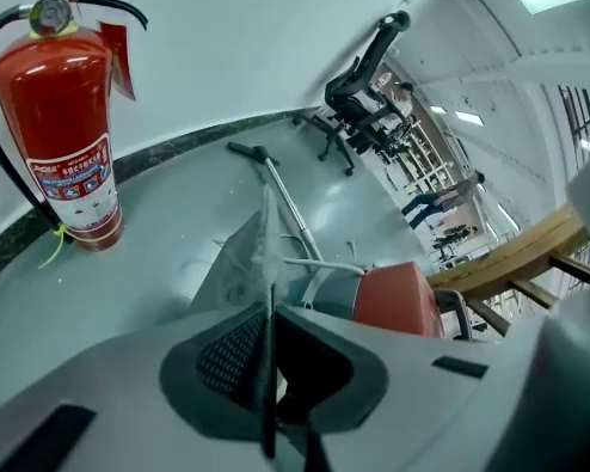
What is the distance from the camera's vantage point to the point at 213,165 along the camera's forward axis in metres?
0.580

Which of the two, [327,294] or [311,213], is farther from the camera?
[311,213]

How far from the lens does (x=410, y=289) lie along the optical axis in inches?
6.15

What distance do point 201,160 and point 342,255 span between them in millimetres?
786

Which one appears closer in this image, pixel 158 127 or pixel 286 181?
pixel 158 127

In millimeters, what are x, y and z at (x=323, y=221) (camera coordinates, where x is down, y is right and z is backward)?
(-74, 148, -944)

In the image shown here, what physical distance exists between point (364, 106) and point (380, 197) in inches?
48.49

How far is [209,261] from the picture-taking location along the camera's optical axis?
1.494 ft

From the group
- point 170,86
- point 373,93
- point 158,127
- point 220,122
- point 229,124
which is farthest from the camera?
point 373,93

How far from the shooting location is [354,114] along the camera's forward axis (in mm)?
1061

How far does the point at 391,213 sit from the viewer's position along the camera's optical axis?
6.986 ft

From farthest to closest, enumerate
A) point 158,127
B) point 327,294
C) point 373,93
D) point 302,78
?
point 373,93
point 302,78
point 158,127
point 327,294

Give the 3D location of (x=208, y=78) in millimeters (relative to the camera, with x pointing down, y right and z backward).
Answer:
(-398, -206, -320)

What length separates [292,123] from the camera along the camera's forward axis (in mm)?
1264

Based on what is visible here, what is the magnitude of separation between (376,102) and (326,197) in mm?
836

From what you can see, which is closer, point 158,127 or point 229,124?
point 158,127

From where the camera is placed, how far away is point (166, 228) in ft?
1.309

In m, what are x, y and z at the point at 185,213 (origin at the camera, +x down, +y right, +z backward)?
(-0.062, -0.310, -0.451)

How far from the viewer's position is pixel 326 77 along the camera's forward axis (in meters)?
1.071

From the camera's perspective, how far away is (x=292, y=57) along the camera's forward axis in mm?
519

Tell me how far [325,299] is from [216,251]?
375 millimetres

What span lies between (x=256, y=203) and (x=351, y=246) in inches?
25.41

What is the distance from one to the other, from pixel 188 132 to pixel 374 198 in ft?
6.012
